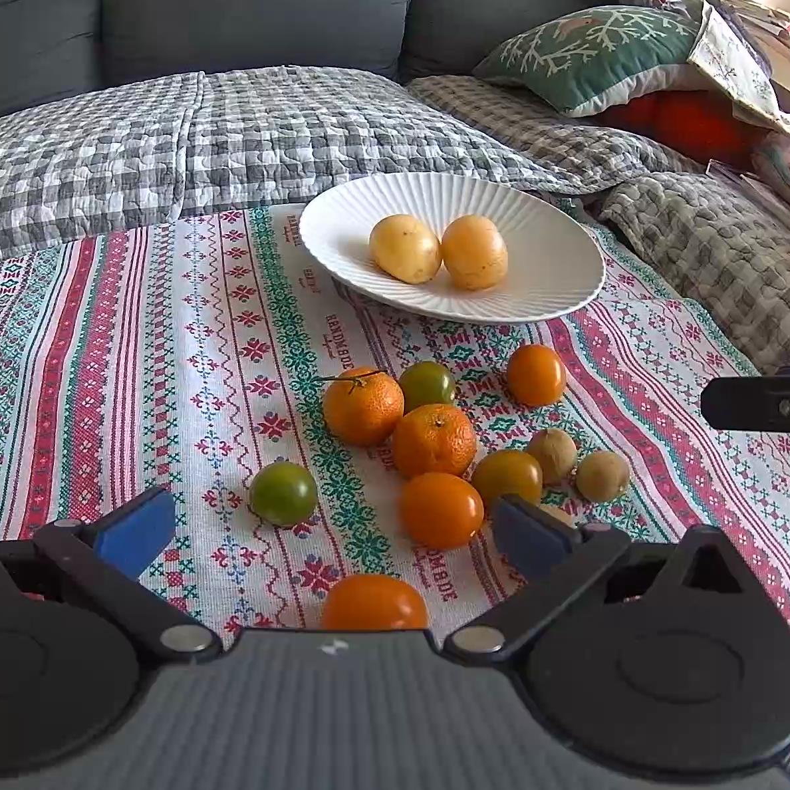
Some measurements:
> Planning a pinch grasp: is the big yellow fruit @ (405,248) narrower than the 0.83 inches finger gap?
nope
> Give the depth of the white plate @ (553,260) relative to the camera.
0.325 meters
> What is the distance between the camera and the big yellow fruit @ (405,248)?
0.302 meters
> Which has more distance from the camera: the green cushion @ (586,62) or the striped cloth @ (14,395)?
the green cushion
